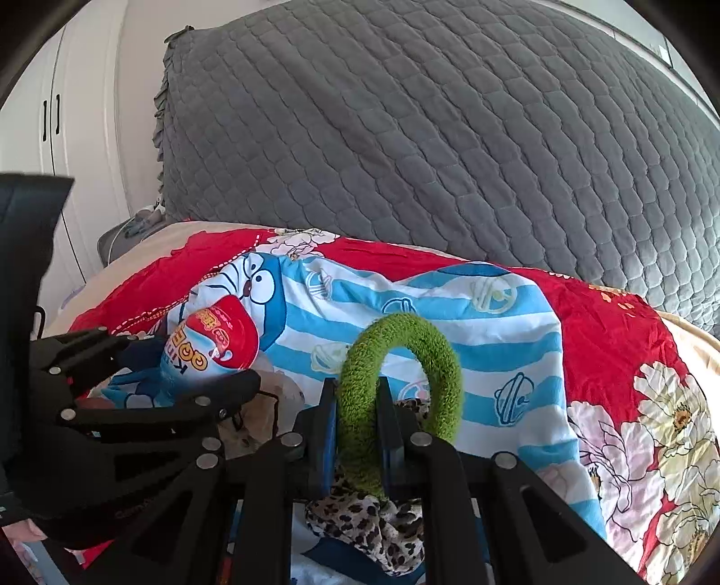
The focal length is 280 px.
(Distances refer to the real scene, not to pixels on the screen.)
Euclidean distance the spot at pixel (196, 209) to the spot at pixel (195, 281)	36.0 centimetres
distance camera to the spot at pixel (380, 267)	33.6 centimetres
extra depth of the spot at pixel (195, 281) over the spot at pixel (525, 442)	18.9 centimetres
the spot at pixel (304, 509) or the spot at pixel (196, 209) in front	the spot at pixel (304, 509)
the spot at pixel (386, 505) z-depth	10.4 centimetres
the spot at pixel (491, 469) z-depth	6.3 centimetres
